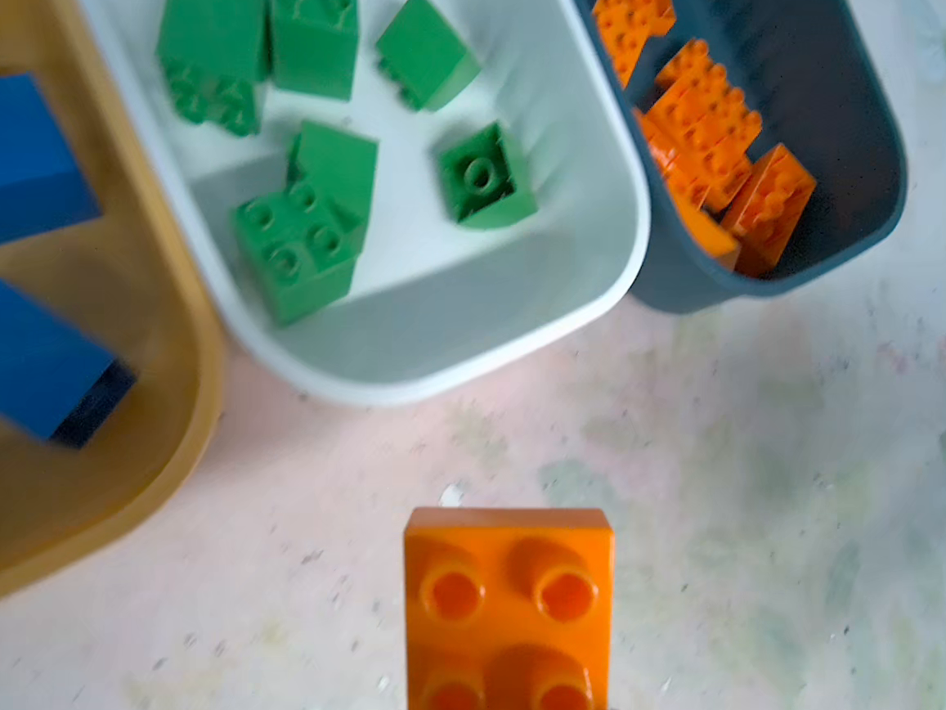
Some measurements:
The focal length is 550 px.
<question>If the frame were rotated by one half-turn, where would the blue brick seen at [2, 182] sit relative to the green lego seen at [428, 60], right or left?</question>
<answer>Right</answer>
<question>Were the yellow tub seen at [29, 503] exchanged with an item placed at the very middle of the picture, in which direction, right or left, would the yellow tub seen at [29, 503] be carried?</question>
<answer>Right</answer>
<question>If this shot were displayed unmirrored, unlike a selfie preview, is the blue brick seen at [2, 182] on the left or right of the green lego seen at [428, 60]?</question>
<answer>Left</answer>
